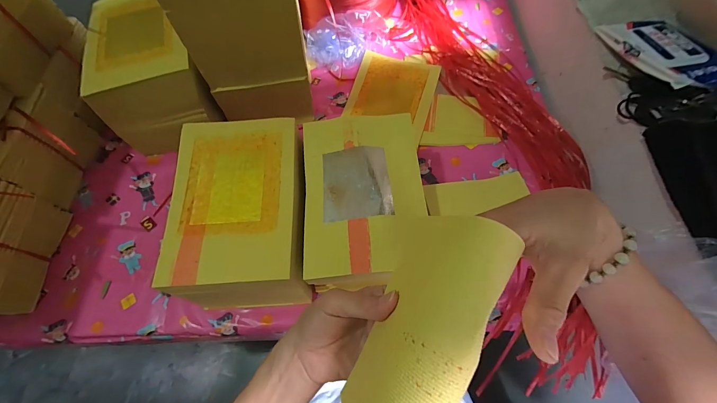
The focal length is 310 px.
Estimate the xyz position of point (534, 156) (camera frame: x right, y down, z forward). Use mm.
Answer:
(299, -77, 534)

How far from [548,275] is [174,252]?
0.386m

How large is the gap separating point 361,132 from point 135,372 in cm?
122.3

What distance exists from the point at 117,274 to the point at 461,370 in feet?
1.753

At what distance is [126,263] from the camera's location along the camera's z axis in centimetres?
49.2

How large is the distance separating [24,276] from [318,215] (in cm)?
44.1

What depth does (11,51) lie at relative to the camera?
446mm

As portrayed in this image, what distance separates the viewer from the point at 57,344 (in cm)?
45.8

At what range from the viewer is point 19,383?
1.038 m

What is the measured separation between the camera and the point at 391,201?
388 millimetres

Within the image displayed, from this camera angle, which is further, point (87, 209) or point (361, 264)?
point (87, 209)

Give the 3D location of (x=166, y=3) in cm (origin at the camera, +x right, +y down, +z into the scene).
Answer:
(-22.7, -23.4, 37.1)

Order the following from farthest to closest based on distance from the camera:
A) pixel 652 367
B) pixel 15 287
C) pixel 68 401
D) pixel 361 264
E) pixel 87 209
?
pixel 68 401 → pixel 87 209 → pixel 15 287 → pixel 361 264 → pixel 652 367

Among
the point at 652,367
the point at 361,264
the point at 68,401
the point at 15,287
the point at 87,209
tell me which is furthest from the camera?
the point at 68,401

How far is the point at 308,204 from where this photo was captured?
400 millimetres

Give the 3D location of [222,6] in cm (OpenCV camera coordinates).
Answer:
(-17.2, -24.7, 39.5)

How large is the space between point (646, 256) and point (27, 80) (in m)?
0.867

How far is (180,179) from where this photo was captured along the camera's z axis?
1.372ft

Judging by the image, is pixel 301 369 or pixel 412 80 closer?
pixel 301 369

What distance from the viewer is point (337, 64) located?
661 mm

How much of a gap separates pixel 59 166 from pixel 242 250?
1.273ft

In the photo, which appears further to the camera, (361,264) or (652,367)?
(361,264)

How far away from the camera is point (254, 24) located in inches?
16.83
